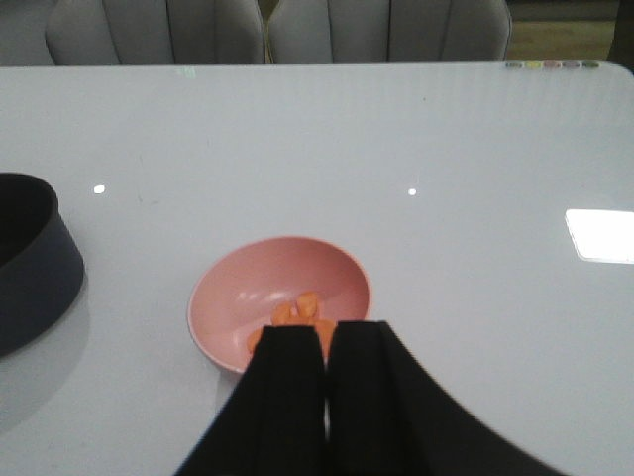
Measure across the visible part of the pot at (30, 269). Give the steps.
True size: about 13.3 cm
Opposite edges: (42, 180), (42, 333)
Size in pixels = 333 - 180 = 153 px
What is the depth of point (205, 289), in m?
0.381
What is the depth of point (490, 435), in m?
0.073
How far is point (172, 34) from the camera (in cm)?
112.9
